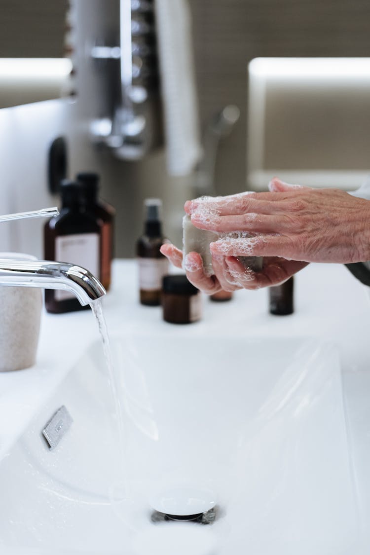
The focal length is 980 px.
object length the drain cover at (184, 505) ... 7 centimetres
width of the small amber jar at (180, 300) ... 5 centimetres
approx. length of the black jar lid at (178, 284) ... 5 centimetres
